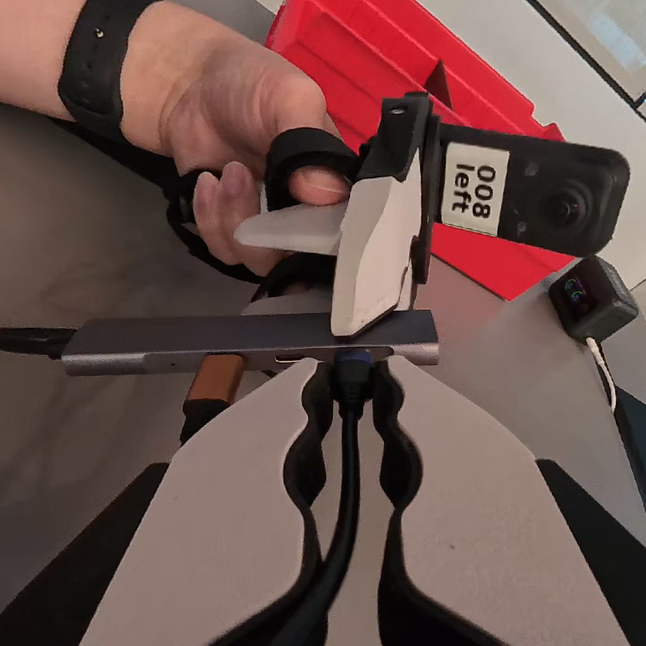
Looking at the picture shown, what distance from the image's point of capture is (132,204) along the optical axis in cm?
31.6

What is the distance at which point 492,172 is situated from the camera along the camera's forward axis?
0.850 ft

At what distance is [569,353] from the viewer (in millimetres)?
531

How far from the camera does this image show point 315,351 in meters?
0.152

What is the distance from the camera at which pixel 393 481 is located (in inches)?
4.01

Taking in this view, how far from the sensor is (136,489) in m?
0.089

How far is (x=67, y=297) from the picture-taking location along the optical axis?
25.4 cm
